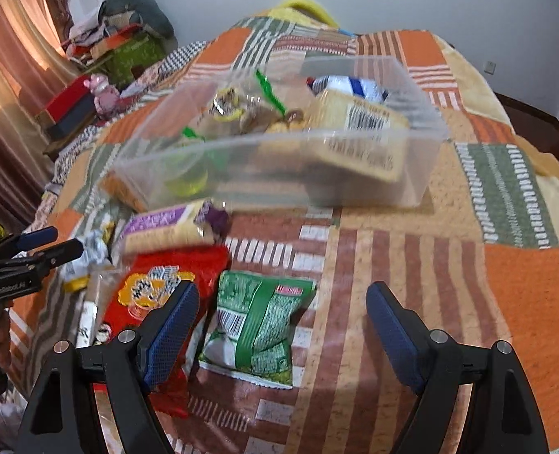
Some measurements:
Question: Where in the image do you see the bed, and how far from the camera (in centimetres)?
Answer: (431, 260), 15.2 cm

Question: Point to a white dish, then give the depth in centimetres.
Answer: no white dish in view

